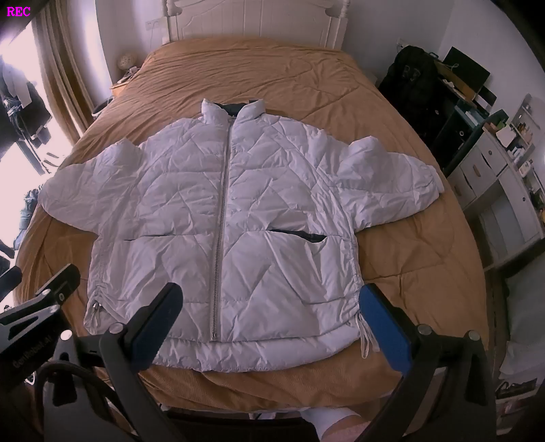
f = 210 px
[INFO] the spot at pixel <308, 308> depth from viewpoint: 35 cm
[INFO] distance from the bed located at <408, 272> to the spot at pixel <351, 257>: 18 cm
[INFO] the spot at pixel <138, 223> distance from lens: 42 cm
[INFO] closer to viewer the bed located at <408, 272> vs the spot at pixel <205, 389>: the spot at pixel <205, 389>
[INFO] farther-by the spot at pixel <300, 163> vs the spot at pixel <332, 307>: 18 cm
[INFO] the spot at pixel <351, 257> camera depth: 41 cm
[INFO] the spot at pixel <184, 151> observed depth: 54 cm
